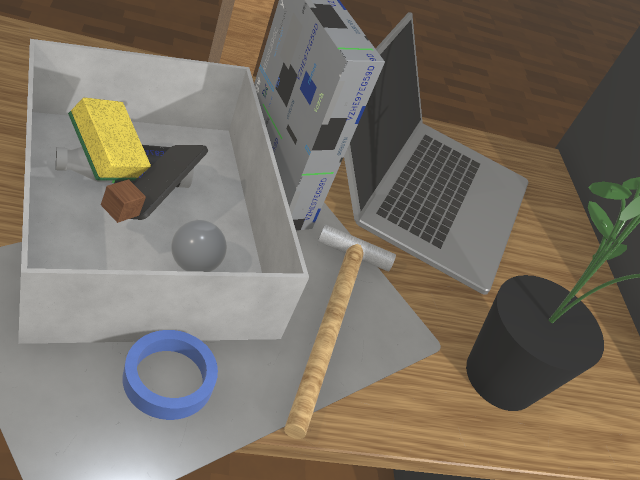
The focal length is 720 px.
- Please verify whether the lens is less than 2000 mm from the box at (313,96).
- yes
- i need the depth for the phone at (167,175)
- about 918 mm
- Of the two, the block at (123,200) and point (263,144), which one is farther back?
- point (263,144)
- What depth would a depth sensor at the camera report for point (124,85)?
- about 1034 mm
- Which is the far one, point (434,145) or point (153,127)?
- point (434,145)
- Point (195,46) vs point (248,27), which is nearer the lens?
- point (248,27)
